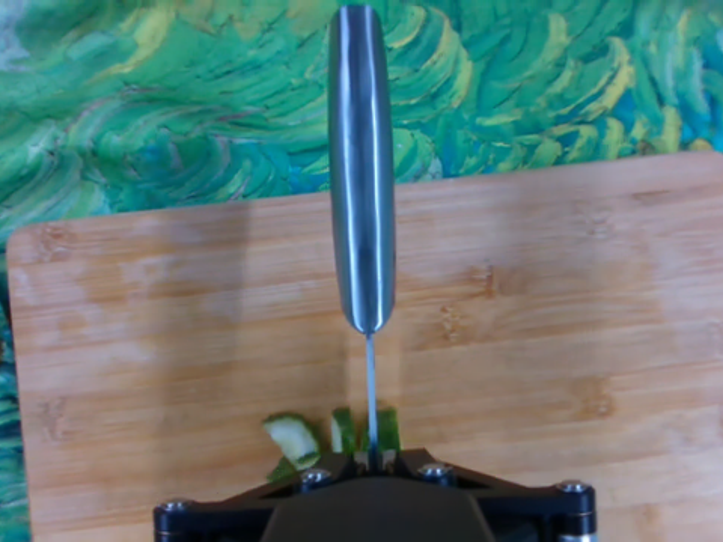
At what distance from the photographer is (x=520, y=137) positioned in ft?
1.124

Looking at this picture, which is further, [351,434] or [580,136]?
[580,136]

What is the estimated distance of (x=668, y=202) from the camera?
1.063 ft

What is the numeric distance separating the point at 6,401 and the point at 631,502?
29.9 cm

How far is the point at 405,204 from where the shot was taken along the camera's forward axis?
0.325 m

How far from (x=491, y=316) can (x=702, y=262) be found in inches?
4.11

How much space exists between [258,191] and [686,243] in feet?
0.686

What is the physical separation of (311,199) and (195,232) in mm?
57

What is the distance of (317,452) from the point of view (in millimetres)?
310

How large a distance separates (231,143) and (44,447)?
0.167 meters

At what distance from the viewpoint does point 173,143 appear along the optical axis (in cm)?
33.9

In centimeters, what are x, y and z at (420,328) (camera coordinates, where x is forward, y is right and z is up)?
(32.0, 2.8, -2.7)

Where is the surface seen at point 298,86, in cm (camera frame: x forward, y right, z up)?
(34.6, -3.1, 9.3)

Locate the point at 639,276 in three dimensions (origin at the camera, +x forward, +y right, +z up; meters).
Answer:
(0.321, 0.132, -0.003)

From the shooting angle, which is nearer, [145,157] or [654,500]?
[654,500]

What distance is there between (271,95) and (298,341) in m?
0.125

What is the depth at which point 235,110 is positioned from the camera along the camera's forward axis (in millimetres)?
343

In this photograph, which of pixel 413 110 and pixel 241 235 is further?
pixel 413 110

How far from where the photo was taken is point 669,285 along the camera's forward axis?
0.321m

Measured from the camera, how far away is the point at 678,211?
32.4cm

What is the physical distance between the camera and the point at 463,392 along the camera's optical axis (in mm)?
318
